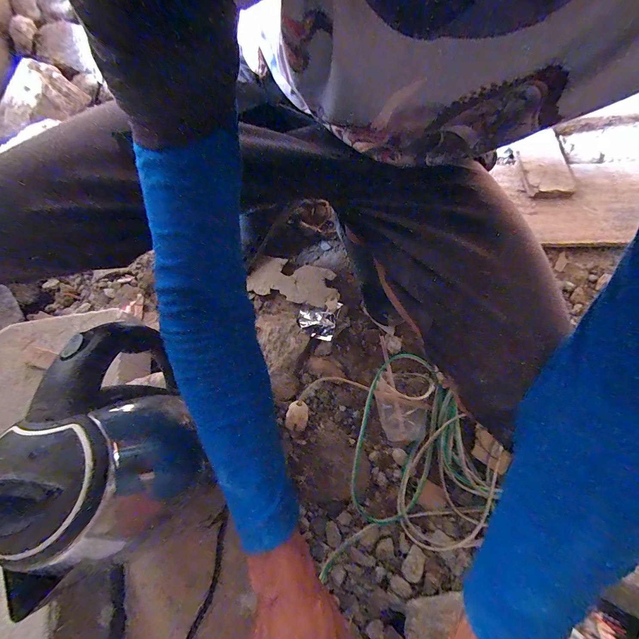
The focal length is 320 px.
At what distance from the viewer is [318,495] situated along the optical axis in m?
0.499

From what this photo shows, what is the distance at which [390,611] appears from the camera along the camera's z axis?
1.488ft

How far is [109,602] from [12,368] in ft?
1.139

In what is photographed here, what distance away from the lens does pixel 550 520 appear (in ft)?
0.729

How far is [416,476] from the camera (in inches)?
20.26

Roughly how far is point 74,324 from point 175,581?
0.398 meters

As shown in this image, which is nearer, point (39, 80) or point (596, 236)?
point (596, 236)

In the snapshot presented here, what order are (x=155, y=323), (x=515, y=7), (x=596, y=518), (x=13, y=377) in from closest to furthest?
(x=515, y=7), (x=596, y=518), (x=13, y=377), (x=155, y=323)

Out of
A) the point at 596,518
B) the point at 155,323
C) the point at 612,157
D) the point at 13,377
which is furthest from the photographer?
the point at 612,157

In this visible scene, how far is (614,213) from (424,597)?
2.596 feet

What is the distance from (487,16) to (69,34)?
1204 mm

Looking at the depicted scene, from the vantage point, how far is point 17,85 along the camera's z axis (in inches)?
26.78

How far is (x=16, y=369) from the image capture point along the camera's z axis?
18.54 inches

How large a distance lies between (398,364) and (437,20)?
0.500 m

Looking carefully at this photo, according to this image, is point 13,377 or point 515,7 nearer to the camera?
point 515,7

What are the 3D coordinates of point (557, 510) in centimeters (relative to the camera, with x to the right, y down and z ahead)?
(16.5, 13.2, 22.0)

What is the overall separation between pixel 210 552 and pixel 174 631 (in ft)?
0.291

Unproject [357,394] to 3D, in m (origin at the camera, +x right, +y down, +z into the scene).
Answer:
(0.066, 0.132, 0.560)

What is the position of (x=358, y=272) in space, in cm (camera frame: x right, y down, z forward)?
(7.8, -9.3, 62.7)

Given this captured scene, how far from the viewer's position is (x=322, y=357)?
57.5 cm

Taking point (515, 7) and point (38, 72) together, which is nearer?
point (515, 7)

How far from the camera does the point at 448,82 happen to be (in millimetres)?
215

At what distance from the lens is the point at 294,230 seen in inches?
25.83
